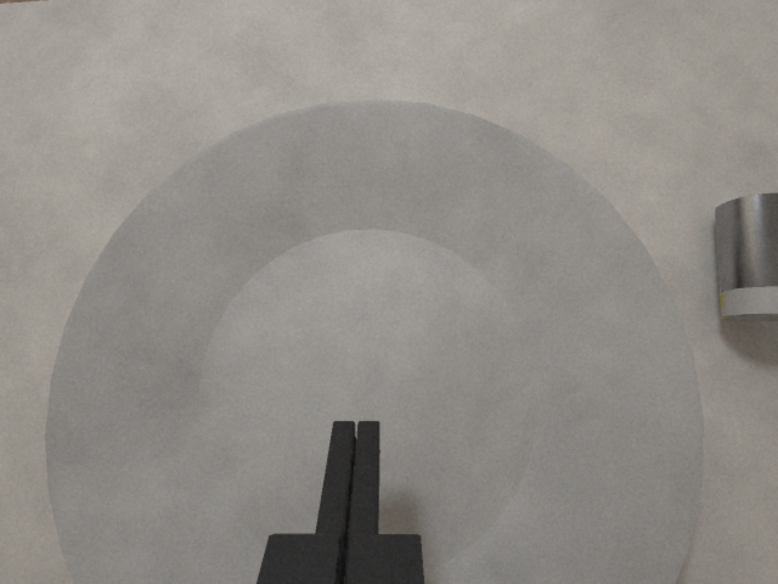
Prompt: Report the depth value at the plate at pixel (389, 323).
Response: 18.1 cm

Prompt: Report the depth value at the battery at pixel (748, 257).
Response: 15.9 cm

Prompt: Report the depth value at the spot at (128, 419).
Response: 17.3 cm

